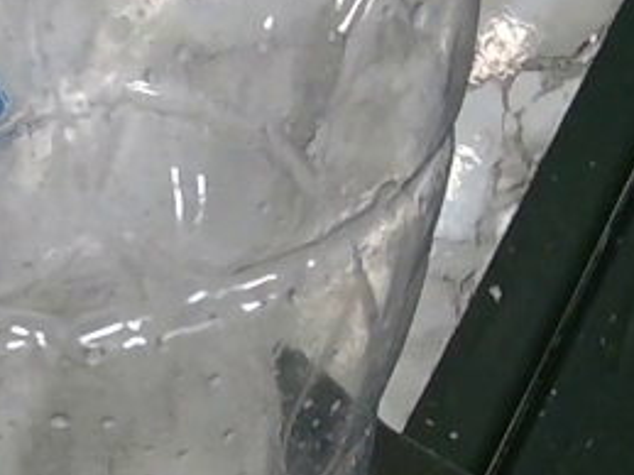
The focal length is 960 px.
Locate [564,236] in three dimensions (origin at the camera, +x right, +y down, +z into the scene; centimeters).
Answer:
(8.6, 0.0, 35.8)

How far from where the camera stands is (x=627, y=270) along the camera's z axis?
1.186ft

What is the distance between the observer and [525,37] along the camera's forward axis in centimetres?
36.4

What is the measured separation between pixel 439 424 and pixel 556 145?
0.359ft

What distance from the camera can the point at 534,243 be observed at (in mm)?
354

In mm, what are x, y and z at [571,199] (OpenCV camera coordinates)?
(89, -13, 361)

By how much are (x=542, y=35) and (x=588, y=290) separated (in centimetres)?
9.3

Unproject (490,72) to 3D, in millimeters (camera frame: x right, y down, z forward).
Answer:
(61, -59, 358)

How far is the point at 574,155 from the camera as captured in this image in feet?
1.193

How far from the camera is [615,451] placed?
1.135ft

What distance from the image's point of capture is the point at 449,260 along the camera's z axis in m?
0.342

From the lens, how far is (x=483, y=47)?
1.179 feet

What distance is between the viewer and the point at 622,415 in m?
0.349

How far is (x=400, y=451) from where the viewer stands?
10.2 cm
